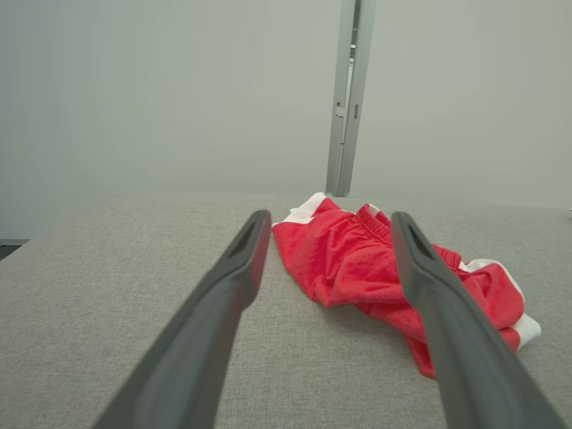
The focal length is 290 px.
What's the range from the camera to the spot at x=373, y=158? Tell me briefly.
The spot at x=373, y=158 sits 32.2 in from the camera.
Which one is less deep in the scene, the spot at x=534, y=198 or the spot at x=99, y=236? Use a full sentence.
Of the spot at x=99, y=236 and the spot at x=534, y=198, the one nearer the lens is the spot at x=99, y=236.
The spot at x=272, y=118 from the spot at x=534, y=198, distance? Use a full sentence.
The Euclidean distance from the spot at x=272, y=118 to the spot at x=534, y=198 measures 35.1 in.
Distance of the spot at x=277, y=282 from the lens? Use a full sentence.
Seen from the camera, the spot at x=277, y=282 lies at a depth of 12.4 in.
